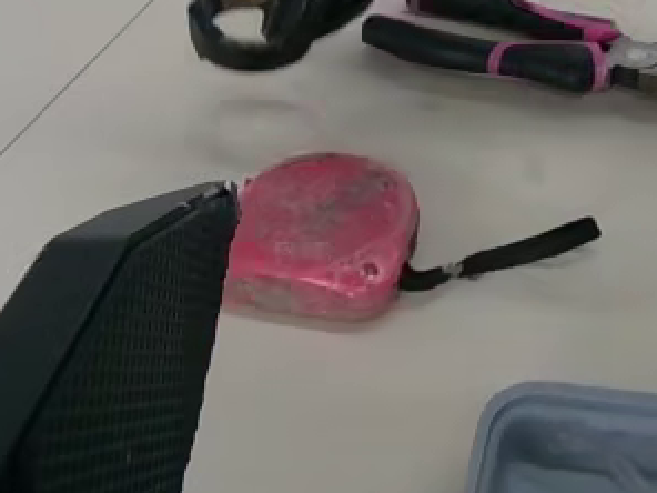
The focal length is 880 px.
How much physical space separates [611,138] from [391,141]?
0.082 m

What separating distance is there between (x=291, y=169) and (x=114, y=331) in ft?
0.732

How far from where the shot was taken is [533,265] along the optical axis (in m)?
0.268

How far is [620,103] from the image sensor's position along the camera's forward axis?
0.327 m

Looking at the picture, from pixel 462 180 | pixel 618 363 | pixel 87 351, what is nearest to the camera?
pixel 87 351

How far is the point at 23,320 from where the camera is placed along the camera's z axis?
7.2 centimetres

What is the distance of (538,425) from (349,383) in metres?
0.055

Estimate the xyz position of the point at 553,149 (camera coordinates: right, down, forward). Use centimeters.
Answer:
(8.1, -3.5, 30.8)

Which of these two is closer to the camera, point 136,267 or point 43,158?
point 136,267

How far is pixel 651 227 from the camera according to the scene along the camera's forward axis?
0.275m

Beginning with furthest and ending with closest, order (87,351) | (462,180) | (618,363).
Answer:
(462,180) → (618,363) → (87,351)

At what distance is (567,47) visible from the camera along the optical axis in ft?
1.087

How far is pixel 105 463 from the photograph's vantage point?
7.3cm

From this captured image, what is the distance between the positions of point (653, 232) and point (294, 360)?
0.399 ft

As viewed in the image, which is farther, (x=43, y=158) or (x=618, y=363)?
(x=43, y=158)

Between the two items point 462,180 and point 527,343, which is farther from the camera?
point 462,180

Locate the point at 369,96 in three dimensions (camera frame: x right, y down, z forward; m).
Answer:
(0.015, -0.059, 0.342)

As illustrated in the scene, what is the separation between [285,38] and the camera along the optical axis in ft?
0.958

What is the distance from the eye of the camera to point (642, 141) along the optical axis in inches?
12.11

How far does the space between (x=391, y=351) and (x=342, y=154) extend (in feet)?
0.259

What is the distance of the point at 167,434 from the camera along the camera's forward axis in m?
0.085

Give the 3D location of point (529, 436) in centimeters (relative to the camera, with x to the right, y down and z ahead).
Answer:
(4.8, 4.6, 21.2)
